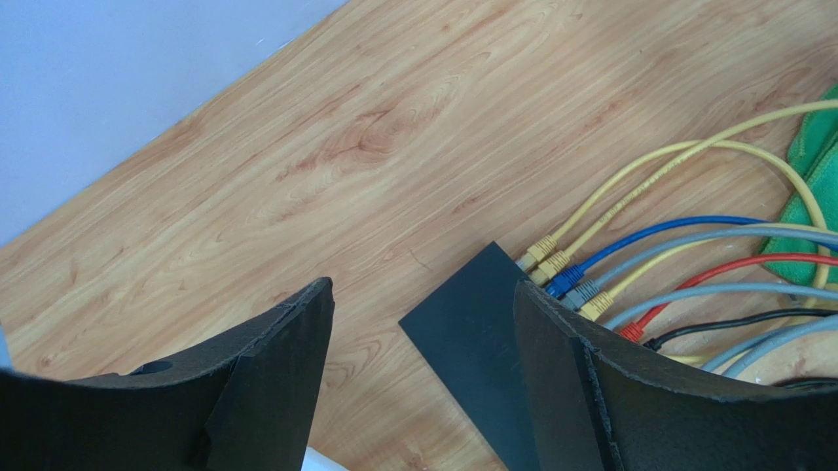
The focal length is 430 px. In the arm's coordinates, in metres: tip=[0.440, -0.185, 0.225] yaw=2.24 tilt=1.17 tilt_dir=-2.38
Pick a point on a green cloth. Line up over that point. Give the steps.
Green cloth: at (813, 151)
Where the gripper would land: (480, 331)
Gap right in the picture: about 0.256 m
Gap up in the picture: about 0.132 m
Picture right, in the arm's axes = (cos(yaw), sin(yaw)) = (cos(2.24), sin(2.24)) = (-0.620, 0.784)
Picture up, in the arm's axes = (-sin(yaw), cos(yaw)) = (-0.784, -0.620)
Move = gap right * picture right + gap up * picture up = 0.256 * (-0.620, 0.784) + 0.132 * (-0.784, -0.620) = (-0.262, 0.119) m
Goal = tip + move = (0.440, -0.185) + (-0.262, 0.119) = (0.178, -0.066) m
Length of the move = sqrt((-0.262)^2 + 0.119^2) = 0.288 m
Lined up before the move (within 0.02 m)? 0.288 >= 0.02, so no
